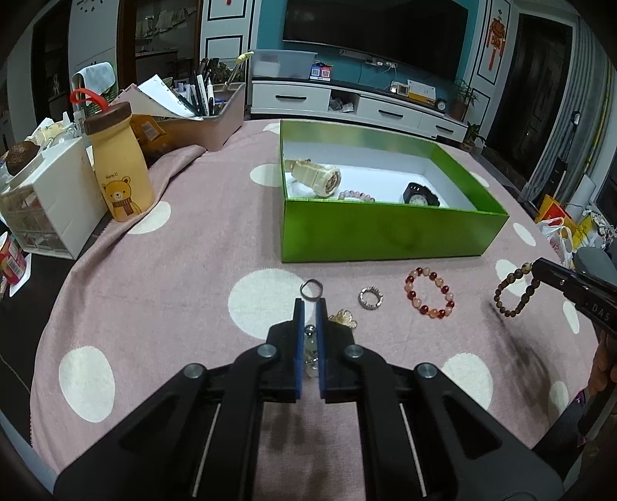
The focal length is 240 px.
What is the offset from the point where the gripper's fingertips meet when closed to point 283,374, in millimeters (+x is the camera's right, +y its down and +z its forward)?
(-8, 9, -59)

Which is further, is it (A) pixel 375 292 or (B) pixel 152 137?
(B) pixel 152 137

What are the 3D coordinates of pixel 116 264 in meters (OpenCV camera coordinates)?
(-0.203, 0.021, 0.189)

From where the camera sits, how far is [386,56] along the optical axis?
1497mm

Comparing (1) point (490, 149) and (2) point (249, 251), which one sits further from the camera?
(1) point (490, 149)

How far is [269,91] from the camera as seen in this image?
149.6 centimetres

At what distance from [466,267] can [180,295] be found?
317mm

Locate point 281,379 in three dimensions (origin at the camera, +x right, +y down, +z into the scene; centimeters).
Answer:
(-0.9, 4.5, 6.9)

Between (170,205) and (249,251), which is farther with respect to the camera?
(170,205)

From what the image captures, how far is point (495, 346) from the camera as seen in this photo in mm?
173

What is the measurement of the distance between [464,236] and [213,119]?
1.321ft

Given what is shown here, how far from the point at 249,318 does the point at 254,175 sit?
0.22m

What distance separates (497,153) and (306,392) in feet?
10.56

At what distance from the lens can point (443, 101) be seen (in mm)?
1723

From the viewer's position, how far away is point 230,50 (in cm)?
140.1

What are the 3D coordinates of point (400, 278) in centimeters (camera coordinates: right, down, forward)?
(9.4, 3.5, 22.7)

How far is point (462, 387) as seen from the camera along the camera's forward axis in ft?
0.48

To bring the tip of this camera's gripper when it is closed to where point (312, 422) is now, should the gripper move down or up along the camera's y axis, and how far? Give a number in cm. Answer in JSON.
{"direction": "down", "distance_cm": 8.7}

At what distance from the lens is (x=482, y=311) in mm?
204

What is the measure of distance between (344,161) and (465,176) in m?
0.20

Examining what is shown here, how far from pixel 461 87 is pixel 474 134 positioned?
596 millimetres

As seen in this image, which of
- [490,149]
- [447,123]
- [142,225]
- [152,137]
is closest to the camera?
[142,225]

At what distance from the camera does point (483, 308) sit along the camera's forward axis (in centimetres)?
20.7

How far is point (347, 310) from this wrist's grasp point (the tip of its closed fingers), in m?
0.08

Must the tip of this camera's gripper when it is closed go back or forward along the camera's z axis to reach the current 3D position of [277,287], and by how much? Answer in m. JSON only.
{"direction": "forward", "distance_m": 0.074}

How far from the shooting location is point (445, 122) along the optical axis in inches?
68.34

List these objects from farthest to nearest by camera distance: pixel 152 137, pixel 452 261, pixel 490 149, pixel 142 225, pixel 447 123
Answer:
pixel 490 149 > pixel 447 123 > pixel 152 137 > pixel 452 261 > pixel 142 225
